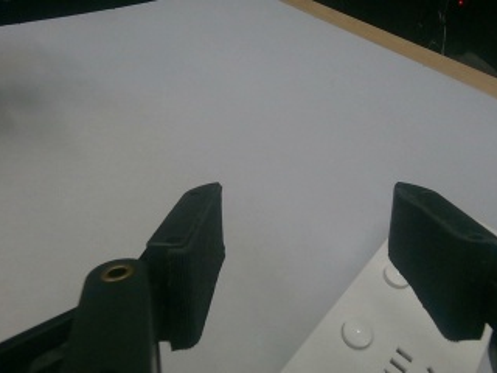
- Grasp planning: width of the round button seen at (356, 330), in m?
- About 0.014 m
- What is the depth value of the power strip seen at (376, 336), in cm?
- About 16.2 cm
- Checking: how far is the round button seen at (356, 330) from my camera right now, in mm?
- About 162 mm
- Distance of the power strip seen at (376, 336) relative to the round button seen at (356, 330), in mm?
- About 10 mm
